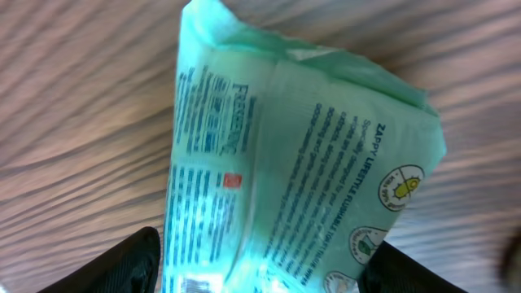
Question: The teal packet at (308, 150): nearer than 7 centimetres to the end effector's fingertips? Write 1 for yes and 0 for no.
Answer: 1

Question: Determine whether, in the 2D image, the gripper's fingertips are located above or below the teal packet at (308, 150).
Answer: below

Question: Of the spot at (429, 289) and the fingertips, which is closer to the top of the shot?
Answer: the fingertips

